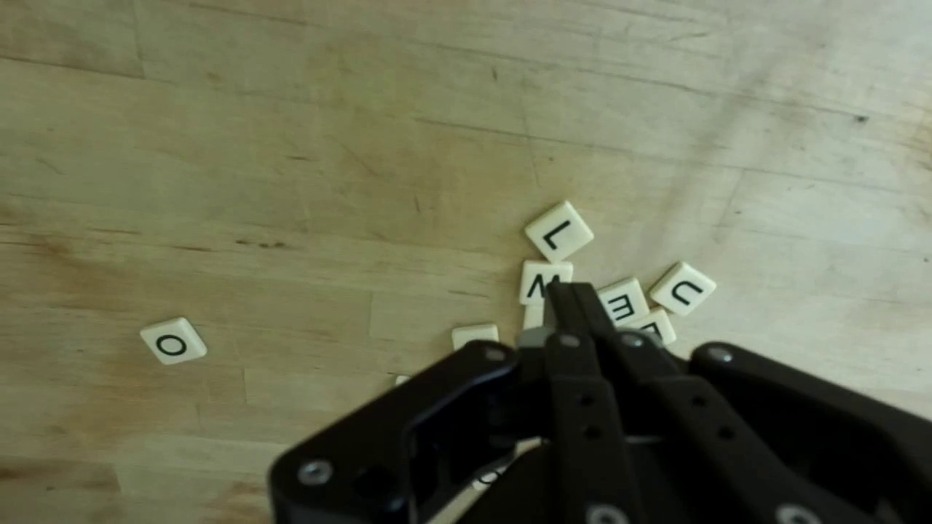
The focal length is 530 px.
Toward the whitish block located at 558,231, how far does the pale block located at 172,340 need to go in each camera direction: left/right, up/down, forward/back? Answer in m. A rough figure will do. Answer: right 0.15, up 0.04, back 0.02
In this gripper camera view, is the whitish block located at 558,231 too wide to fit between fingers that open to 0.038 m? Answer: No.
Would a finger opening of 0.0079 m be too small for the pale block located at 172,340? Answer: Yes.
